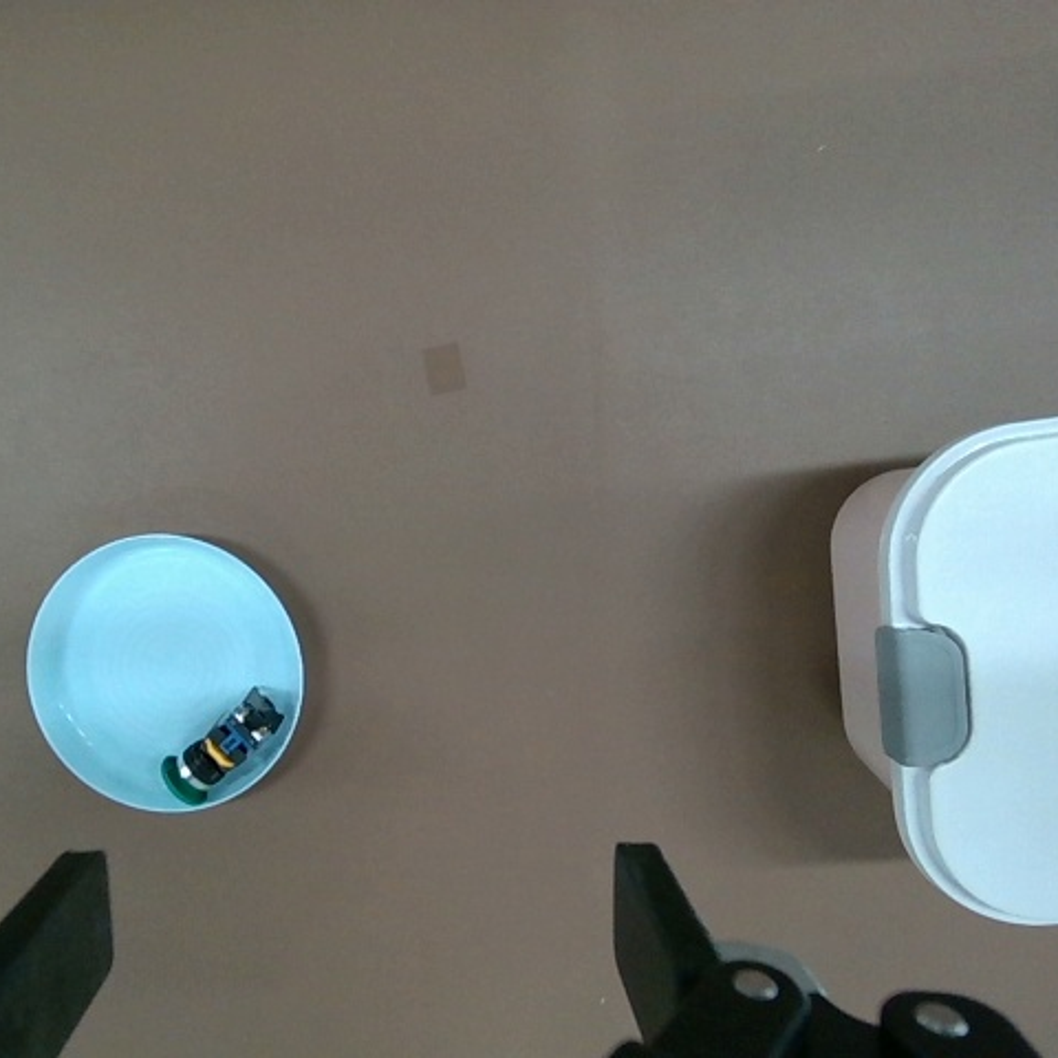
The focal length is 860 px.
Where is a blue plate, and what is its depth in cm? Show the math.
Pixel: (157, 629)
Edge pixels: (27, 674), (303, 674)
Apparent span = 303 - 27 = 276 px
True span ≈ 18.8 cm
Distance from the camera = focal length · true span / apparent span = 860 · 18.8 / 276 = 58.6 cm
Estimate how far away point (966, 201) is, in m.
0.512
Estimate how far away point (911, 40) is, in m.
0.507
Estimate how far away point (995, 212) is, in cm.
51.1
